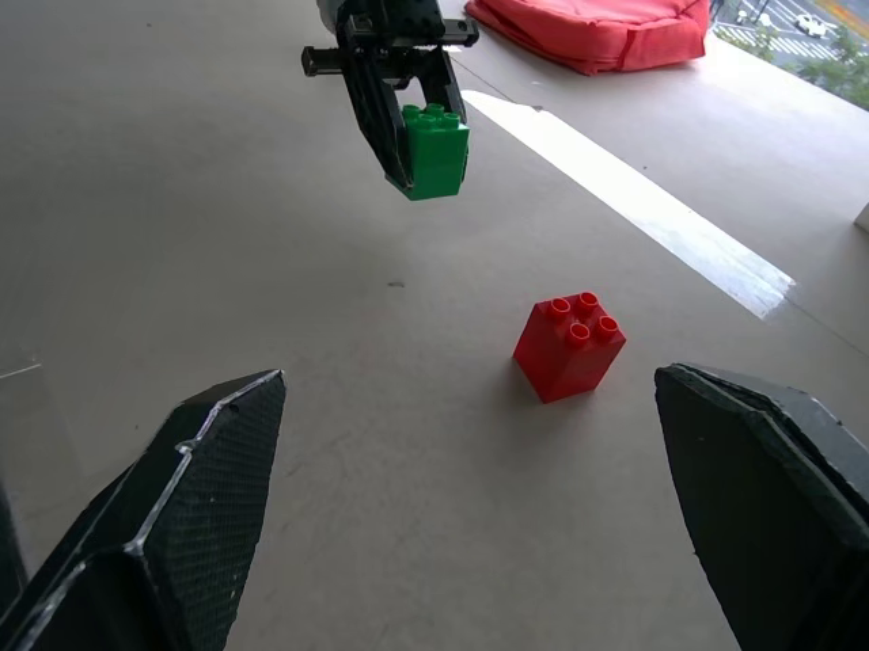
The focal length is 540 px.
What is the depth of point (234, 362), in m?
0.229
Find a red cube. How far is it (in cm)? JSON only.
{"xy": [568, 345], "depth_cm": 22.0}
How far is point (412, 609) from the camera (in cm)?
17.4
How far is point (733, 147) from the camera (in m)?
0.456
